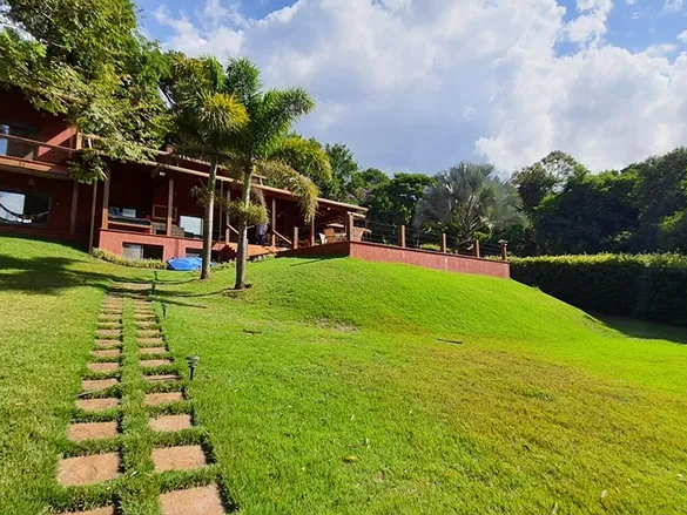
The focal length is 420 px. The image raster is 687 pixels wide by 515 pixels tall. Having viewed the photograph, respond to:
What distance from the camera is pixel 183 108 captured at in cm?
1070

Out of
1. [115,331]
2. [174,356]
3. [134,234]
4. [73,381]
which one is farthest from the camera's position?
[134,234]

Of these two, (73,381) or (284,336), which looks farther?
(284,336)

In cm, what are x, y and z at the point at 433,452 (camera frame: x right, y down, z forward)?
(69, 152, 336)

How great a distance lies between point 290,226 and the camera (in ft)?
75.1

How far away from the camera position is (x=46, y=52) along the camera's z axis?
8902 millimetres

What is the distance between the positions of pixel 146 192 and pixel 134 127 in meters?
9.69

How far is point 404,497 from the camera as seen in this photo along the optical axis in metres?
2.71

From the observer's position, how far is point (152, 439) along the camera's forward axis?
2.97m

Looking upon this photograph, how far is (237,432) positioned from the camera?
3236mm

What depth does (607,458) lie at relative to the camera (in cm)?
360

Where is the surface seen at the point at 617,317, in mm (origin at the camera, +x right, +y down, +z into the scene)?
(11230, 2456, 18223)

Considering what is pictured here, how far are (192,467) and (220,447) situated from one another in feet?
0.83

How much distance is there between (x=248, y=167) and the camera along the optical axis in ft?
38.1

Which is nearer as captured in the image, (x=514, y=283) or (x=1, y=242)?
(x=1, y=242)

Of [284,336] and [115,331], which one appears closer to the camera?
[115,331]

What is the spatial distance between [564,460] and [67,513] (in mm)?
3484

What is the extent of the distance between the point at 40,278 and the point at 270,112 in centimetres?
701

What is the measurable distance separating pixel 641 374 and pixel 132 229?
1673 cm

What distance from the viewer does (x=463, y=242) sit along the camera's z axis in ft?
84.3

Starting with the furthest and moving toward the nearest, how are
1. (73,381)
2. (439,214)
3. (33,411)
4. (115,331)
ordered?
(439,214), (115,331), (73,381), (33,411)

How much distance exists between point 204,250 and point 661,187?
30517 millimetres

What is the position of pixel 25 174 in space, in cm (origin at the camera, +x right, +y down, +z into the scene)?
(-1305, -342, 1602)
